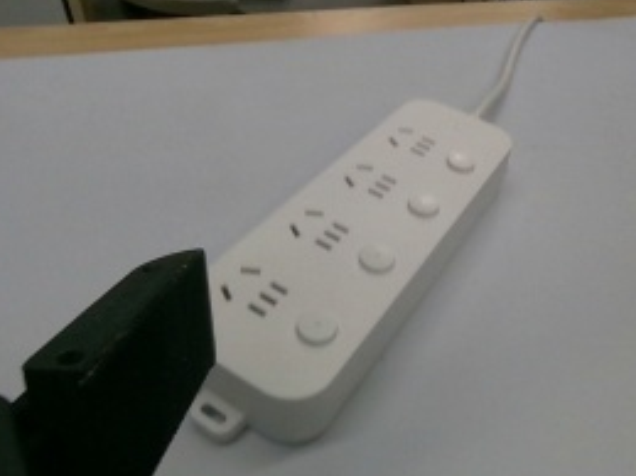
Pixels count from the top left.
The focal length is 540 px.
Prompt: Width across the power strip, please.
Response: About 7.2 cm.

